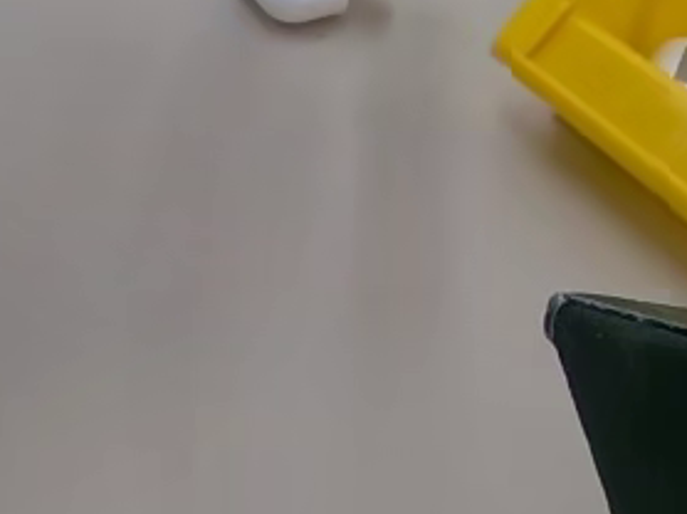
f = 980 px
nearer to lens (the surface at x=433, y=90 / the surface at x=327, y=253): surface at x=327, y=253
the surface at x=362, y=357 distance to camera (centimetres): 25.5
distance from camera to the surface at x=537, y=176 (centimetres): 31.4
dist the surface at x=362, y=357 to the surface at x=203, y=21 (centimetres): 16.8
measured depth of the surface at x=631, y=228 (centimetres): 30.0
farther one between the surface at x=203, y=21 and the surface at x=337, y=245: surface at x=203, y=21
